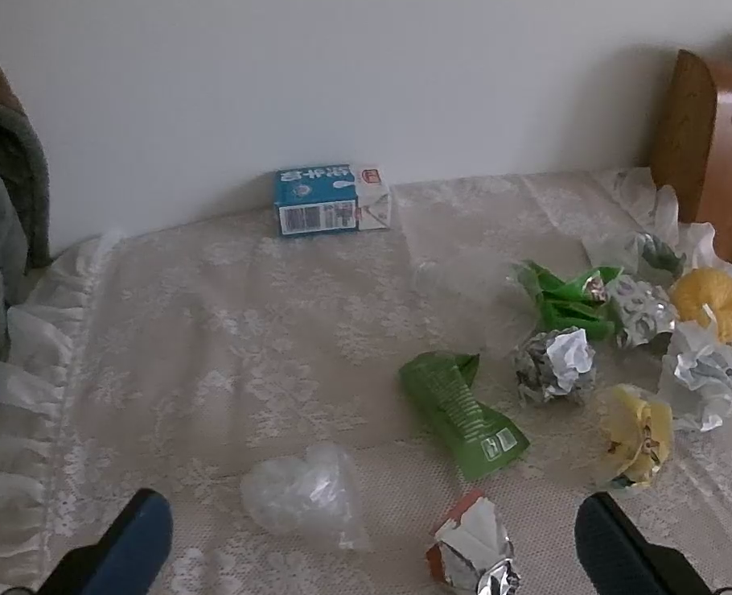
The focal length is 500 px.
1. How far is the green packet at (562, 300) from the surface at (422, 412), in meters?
0.141 m
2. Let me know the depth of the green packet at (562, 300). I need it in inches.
14.0 in
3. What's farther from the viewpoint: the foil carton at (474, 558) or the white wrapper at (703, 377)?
the white wrapper
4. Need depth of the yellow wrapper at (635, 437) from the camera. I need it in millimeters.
271 mm
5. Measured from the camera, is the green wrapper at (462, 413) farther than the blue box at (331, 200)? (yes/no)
no
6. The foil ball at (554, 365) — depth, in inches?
11.3 in
